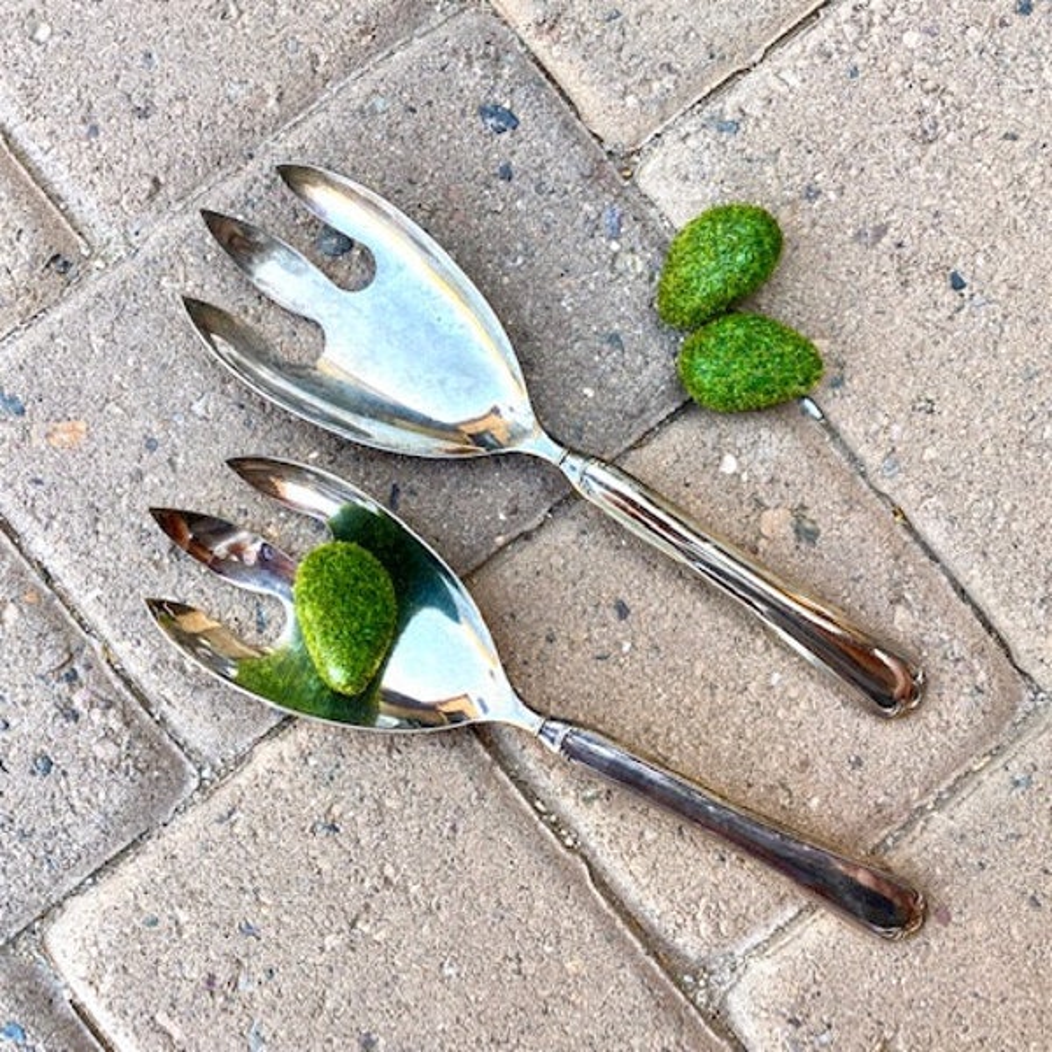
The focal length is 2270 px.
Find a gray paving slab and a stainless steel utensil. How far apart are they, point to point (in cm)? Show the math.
Gray paving slab: pixel (735, 670), depth ≈ 68.4 cm
Stainless steel utensil: pixel (458, 679), depth ≈ 66.5 cm
Difference across the image ≈ 8.3 cm
Depth difference = 68.4 - 66.5 = 1.9 cm
Straight-line distance = √(difference across the image² + depth difference²) = √(8.3² + 1.9²) = 8.5 cm
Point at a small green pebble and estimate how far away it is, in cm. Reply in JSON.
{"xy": [346, 614], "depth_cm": 64.9}
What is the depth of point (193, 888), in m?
0.684
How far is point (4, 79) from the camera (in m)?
0.707
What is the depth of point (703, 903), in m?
0.679
